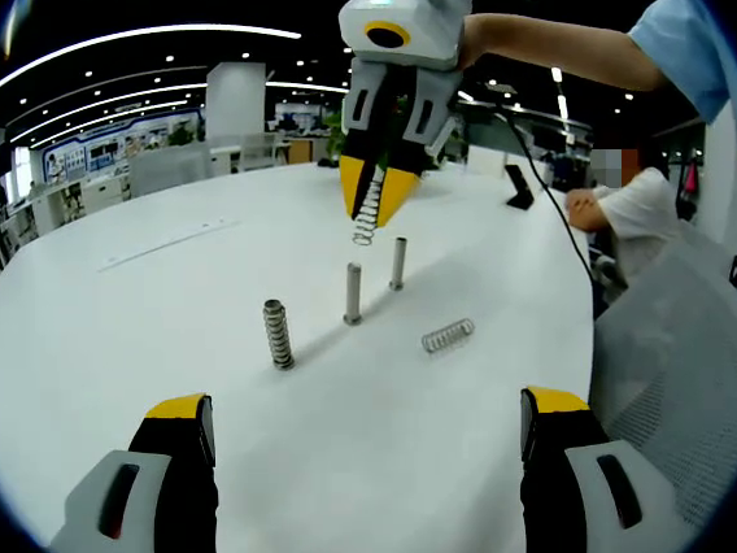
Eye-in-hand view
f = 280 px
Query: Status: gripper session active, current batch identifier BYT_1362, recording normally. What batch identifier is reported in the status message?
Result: The reported batch identifier is BYT_1362.
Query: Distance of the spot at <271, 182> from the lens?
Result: 79.9 centimeters
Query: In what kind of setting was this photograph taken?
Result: A large open-plan office or laboratory.
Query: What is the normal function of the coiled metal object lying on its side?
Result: It is normally used to store mechanical energy and to push back when compressed.
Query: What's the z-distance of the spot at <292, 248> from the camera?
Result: 38.9 centimeters
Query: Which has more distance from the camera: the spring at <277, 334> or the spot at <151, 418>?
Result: the spring at <277, 334>
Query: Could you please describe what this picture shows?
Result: A hand-held gripper with yellow tips holds a metal spring above a white table on which upright metal pins, one fitted with a spring, and a loose spring are placed, while a person sits at the right.
